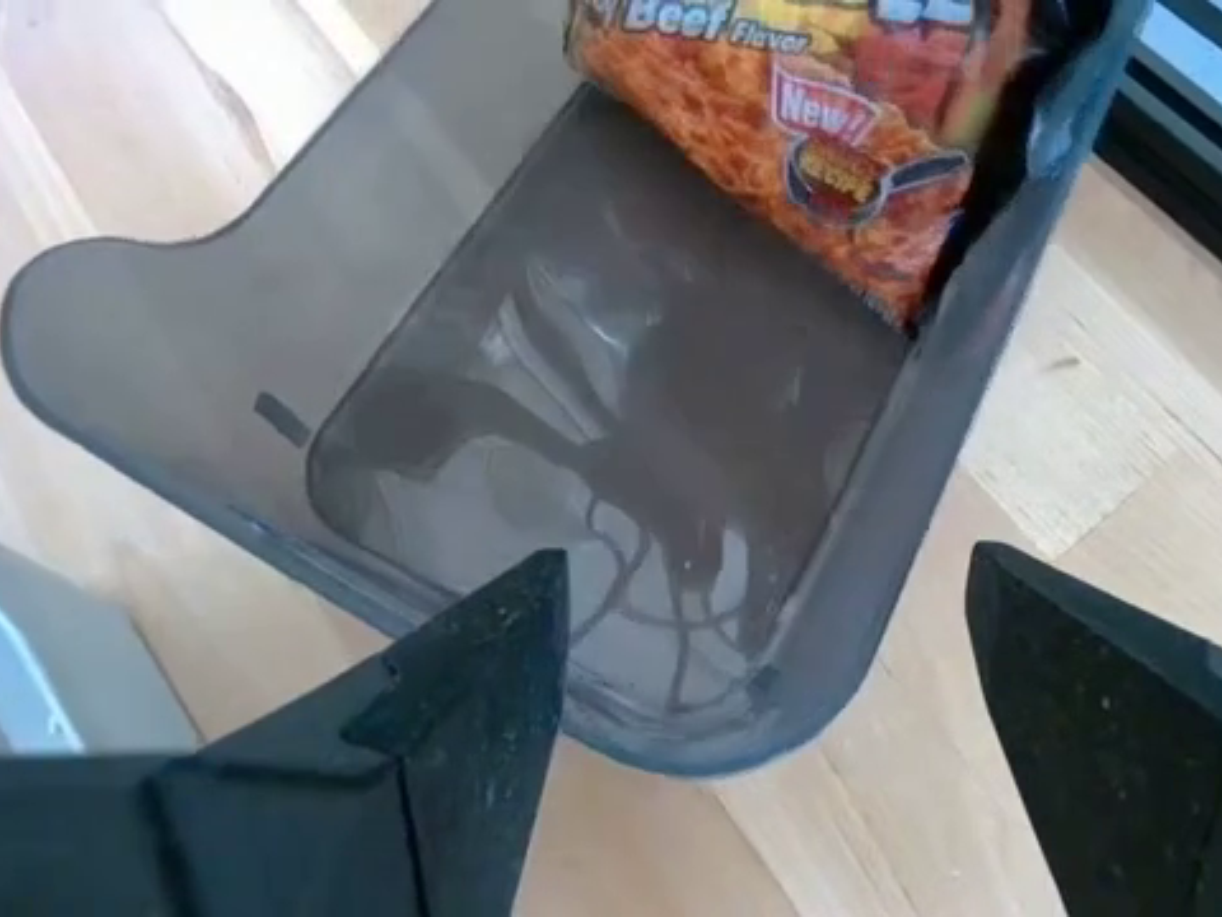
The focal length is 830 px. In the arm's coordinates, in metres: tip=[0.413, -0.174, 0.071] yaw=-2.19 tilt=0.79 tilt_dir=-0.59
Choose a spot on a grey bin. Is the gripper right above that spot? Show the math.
Grey bin: at (933, 480)
Spot straight below the gripper: (739, 687)
Error right in the image ≈ 0.046 m
Error up in the image ≈ 0.047 m
Image right, in the arm's axes = (cos(yaw), sin(yaw)) = (cos(-2.19), sin(-2.19)) = (-0.580, -0.814)
Image up, in the arm's axes = (-sin(yaw), cos(yaw)) = (0.814, -0.580)
Move = error right × image right + error up × image up = 0.046 × (-0.580, -0.814) + 0.047 × (0.814, -0.580) = (0.012, -0.065) m
Target = tip + move = (0.413, -0.174) + (0.012, -0.065) = (0.425, -0.239) m
Distance to move = √(0.012² + (-0.065)²) = 0.066 m
Lined up (within 0.02 m)? 0.066 ≥ 0.02, so no
